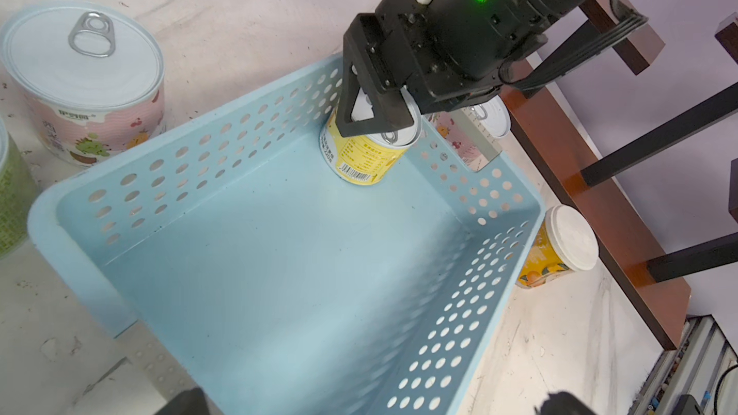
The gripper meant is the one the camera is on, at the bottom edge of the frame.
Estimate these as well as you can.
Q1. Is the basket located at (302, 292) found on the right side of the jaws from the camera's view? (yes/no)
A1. No

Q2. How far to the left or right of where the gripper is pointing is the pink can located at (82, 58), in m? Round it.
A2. Left: 0.17m

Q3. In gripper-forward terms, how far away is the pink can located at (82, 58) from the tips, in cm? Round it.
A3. 15cm

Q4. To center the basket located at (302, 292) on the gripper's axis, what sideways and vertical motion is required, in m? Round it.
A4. Left: 0.06m, down: 0.08m

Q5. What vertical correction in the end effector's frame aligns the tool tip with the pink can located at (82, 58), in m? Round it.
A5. Up: 0.07m

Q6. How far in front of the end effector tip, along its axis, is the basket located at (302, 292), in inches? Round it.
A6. 6in

